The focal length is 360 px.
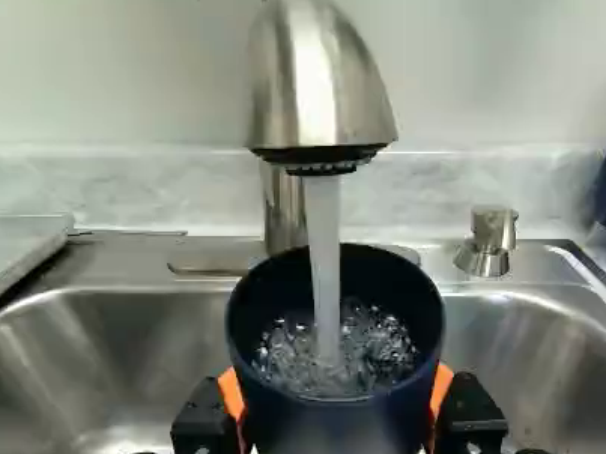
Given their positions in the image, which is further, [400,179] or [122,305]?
[400,179]

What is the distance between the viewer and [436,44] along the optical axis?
1.259 feet

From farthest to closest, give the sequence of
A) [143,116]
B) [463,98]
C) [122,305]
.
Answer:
[143,116]
[463,98]
[122,305]

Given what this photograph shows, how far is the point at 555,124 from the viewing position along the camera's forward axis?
15.66 inches

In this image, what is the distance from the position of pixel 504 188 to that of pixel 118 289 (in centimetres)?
42.1

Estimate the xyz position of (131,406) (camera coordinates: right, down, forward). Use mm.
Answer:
(-196, 205, 395)

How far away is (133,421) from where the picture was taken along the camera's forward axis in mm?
398

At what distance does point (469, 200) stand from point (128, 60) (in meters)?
0.39

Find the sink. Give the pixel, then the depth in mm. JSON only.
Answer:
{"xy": [96, 388], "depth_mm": 380}

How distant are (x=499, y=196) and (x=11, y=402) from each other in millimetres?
536

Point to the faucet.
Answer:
[318,78]

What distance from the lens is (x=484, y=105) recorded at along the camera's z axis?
0.40 m

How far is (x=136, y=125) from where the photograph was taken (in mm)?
450

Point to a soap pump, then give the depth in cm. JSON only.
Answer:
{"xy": [489, 239], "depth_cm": 33.0}

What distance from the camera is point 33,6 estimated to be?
41.2cm

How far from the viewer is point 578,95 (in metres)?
0.39

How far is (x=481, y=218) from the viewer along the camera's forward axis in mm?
329

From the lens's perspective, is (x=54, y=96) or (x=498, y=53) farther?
(x=54, y=96)

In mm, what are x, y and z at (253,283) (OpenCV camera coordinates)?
(-18, 20, 128)

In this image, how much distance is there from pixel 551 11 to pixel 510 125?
4.02 inches
